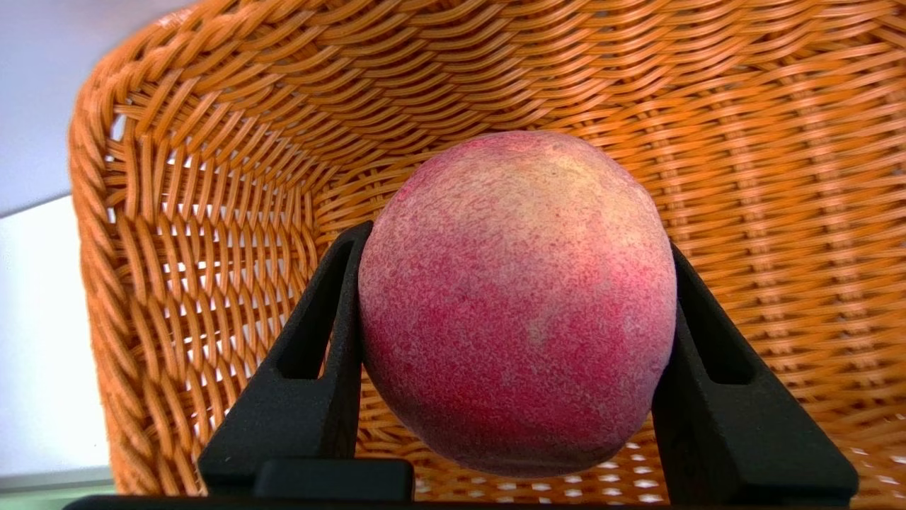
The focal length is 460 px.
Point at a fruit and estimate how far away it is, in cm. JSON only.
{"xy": [517, 278], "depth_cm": 8.0}
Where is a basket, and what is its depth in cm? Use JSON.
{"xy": [265, 112], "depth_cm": 17.1}
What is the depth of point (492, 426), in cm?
8.3
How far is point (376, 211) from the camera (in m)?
0.203
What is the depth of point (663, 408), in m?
0.091
